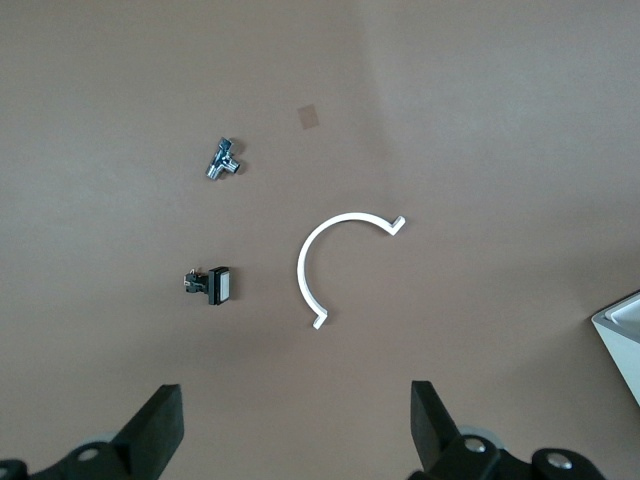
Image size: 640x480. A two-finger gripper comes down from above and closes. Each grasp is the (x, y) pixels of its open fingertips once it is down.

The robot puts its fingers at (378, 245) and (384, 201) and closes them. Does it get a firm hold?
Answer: Yes

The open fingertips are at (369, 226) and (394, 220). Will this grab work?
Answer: No

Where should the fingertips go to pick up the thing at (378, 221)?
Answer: [[380, 244], [389, 206]]

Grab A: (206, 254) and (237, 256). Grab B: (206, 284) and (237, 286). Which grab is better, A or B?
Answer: B

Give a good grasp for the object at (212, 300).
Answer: [[207, 283], [236, 284]]

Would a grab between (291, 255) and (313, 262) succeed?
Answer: Yes

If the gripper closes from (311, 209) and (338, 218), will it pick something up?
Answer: No

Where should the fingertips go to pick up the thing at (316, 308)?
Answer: [[291, 267], [311, 270]]

